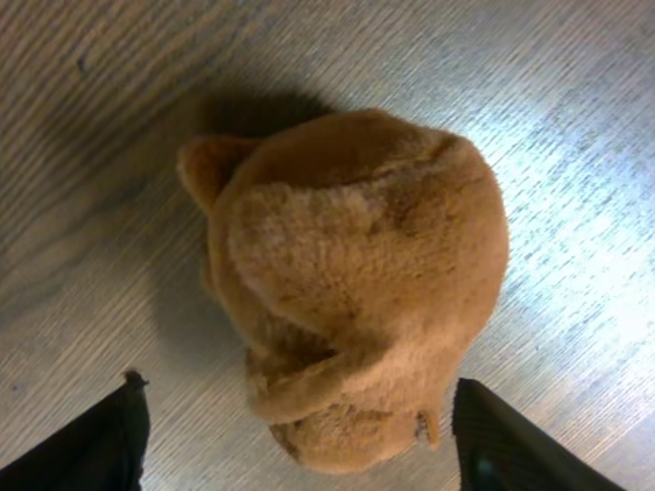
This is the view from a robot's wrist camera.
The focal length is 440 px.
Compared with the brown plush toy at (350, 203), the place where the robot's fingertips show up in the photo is lower.
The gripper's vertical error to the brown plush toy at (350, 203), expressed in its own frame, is 4.0cm up.
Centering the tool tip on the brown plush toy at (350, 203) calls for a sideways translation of 1.3cm to the right.
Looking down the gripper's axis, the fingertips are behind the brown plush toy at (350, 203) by 1.7cm.
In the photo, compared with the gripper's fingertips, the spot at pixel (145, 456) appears lower.
